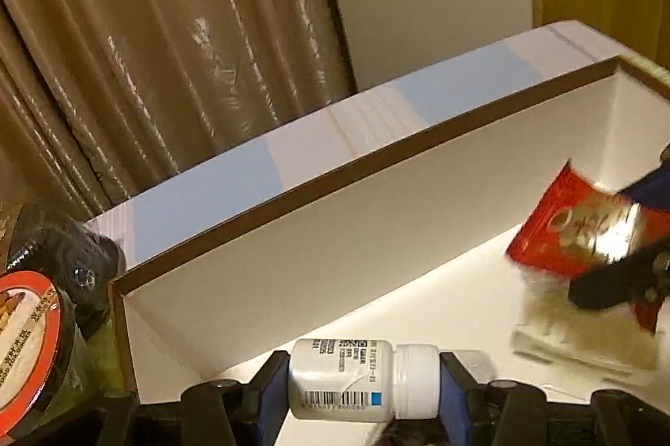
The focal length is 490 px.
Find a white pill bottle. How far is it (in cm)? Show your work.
Position in the image: (336, 380)
Opposite edges: (363, 421), (365, 339)
Span in the image = sqrt((365 - 363)**2 + (421 - 339)**2) = 82 px
True span ~ 2.5 cm
Depth = focal length * true span / span in the image = 490 * 2.5 / 82 = 14.9 cm
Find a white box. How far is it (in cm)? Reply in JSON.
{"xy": [388, 246], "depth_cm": 29.7}
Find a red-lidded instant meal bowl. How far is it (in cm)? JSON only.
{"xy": [1, 364], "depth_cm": 22.9}
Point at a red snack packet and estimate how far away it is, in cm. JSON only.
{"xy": [577, 229], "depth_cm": 17.8}
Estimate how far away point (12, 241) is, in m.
0.306
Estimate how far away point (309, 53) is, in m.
1.321
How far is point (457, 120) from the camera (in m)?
0.261
